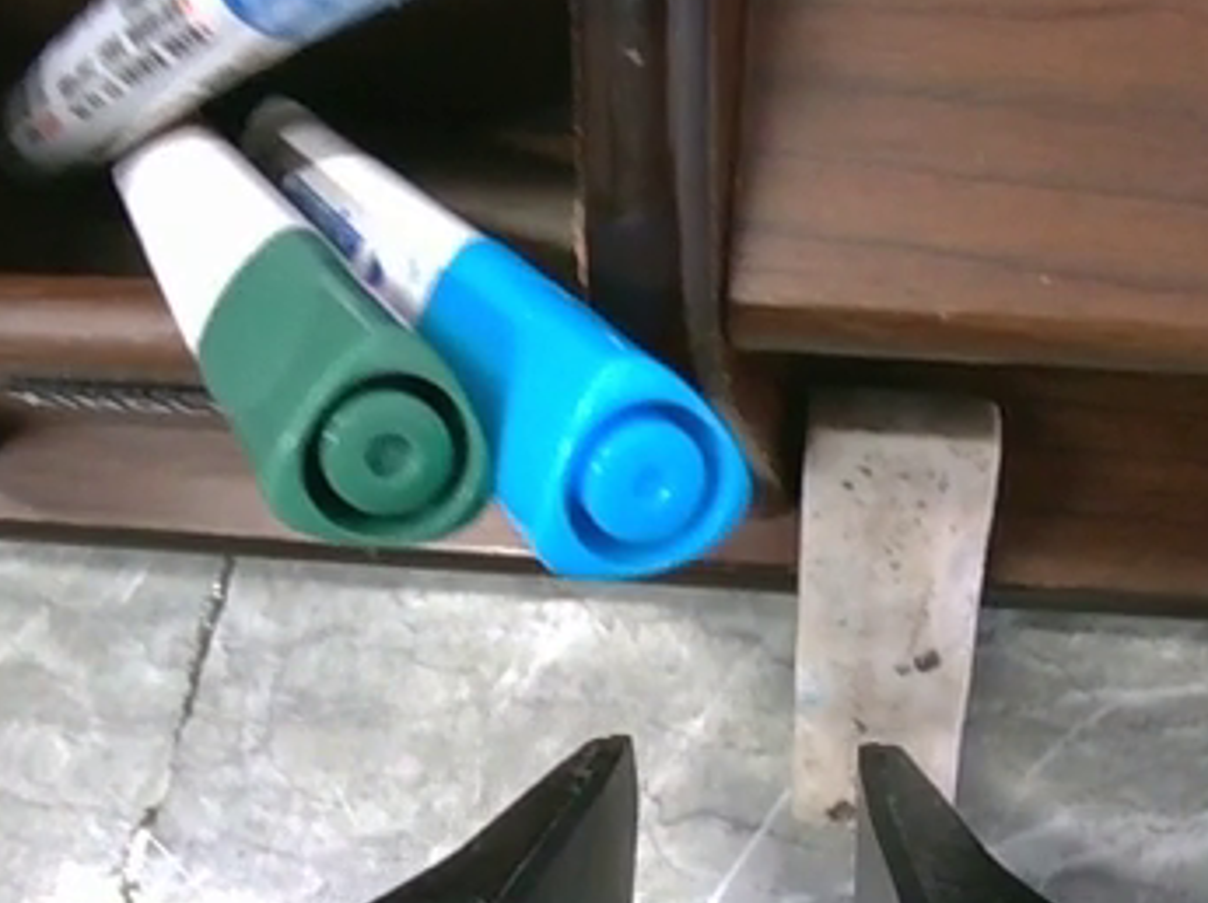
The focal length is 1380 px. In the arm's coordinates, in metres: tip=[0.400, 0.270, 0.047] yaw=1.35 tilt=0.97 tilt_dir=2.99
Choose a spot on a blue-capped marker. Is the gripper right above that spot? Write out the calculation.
Blue-capped marker: pixel (625, 477)
Spot straight below the gripper: (772, 771)
Gap right in the image ≈ 0.006 m (as if seen from straight overhead; perspective puts the point's pixel left of the landing spot)
Gap up in the image ≈ 0.019 m
Image right, in the arm's axes = (cos(yaw), sin(yaw)) = (cos(1.35), sin(1.35)) = (0.219, 0.976)
Image up, in the arm's axes = (-sin(yaw), cos(yaw)) = (-0.976, 0.219)
Move = gap right × image right + gap up × image up = 0.006 × (0.219, 0.976) + 0.019 × (-0.976, 0.219) = (-0.017, 0.010) m
Target = tip + move = (0.400, 0.270) + (-0.017, 0.010) = (0.383, 0.280) m
Distance to move = √((-0.017)² + 0.010²) = 0.01972 m
Lined up (within 0.02 m)? 0.01972 < 0.02, so yes
